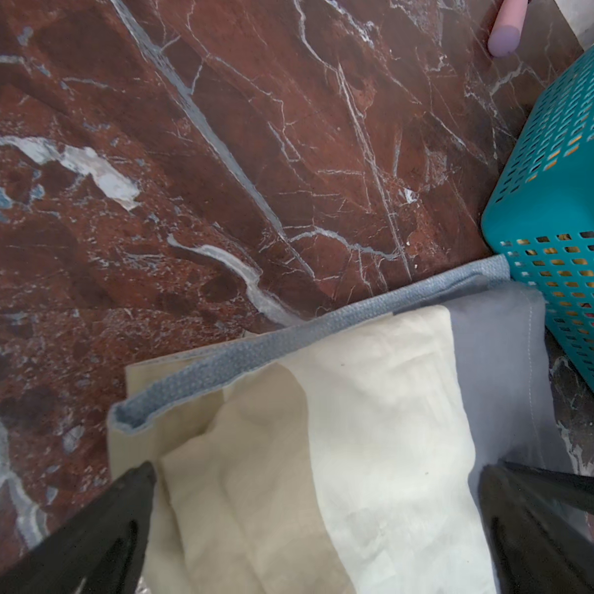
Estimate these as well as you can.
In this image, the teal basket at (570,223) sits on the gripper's right.
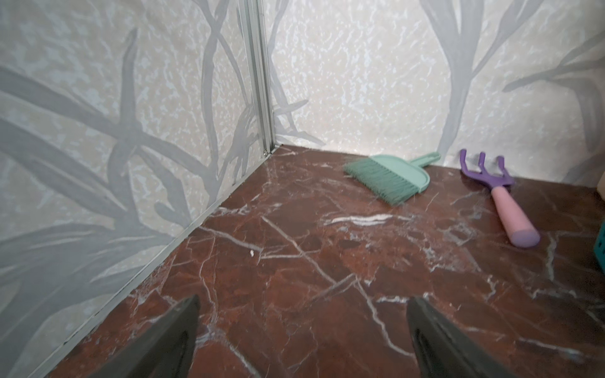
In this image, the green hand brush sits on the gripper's right.
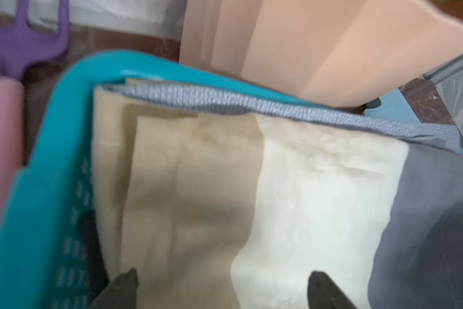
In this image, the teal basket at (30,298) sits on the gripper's left.
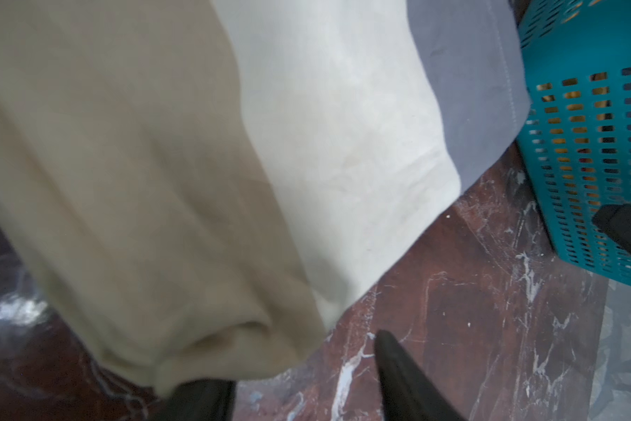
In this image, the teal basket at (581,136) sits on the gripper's right.
